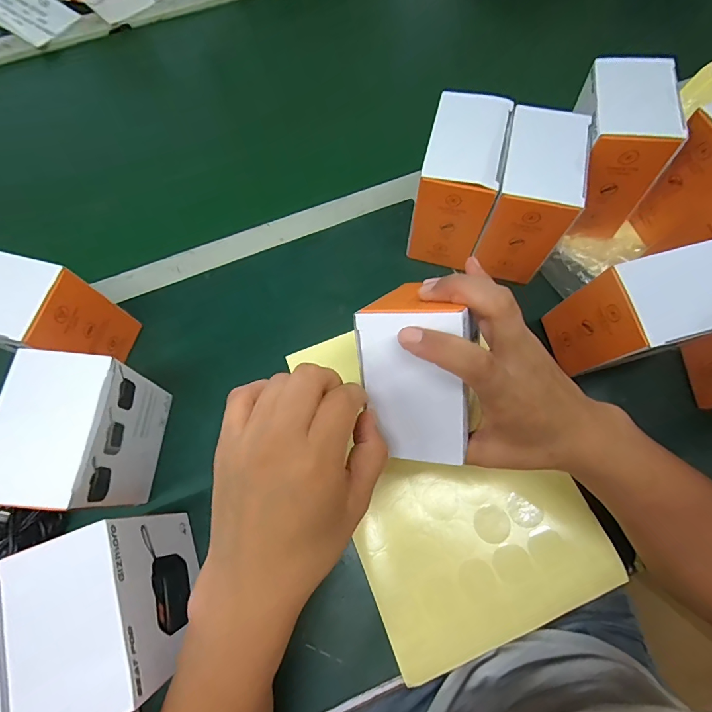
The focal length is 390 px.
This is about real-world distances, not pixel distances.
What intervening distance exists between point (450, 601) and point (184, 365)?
1.018ft

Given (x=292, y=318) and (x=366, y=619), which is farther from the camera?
(x=292, y=318)

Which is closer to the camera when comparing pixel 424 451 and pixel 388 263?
pixel 424 451

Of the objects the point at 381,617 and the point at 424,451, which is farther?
the point at 381,617

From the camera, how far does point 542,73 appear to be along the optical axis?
2.456ft

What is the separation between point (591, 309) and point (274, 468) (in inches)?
10.56

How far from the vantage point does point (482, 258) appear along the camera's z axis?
0.38 m

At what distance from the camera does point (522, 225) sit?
329mm

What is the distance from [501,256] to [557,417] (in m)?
0.18

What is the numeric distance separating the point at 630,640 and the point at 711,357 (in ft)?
1.08

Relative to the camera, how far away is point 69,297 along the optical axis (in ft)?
1.00

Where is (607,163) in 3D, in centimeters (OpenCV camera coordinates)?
(21.0, -16.1, 32.9)

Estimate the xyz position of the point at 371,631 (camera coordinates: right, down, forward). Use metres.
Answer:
(0.012, 0.214, 0.305)

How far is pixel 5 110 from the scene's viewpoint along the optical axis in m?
0.62

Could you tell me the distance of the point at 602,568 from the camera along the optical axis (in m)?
0.31

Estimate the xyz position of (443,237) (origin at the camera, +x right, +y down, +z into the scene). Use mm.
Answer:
(81, -111, 368)

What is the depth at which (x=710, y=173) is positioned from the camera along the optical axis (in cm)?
32.1

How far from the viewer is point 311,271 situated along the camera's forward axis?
16.41 inches

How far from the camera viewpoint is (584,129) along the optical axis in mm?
324

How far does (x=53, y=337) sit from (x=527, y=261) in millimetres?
405

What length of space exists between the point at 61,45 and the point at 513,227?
2.172 ft

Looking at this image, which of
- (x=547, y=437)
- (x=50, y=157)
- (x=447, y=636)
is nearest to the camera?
(x=547, y=437)

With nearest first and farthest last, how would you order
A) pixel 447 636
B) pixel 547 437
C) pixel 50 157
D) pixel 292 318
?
pixel 547 437, pixel 447 636, pixel 292 318, pixel 50 157
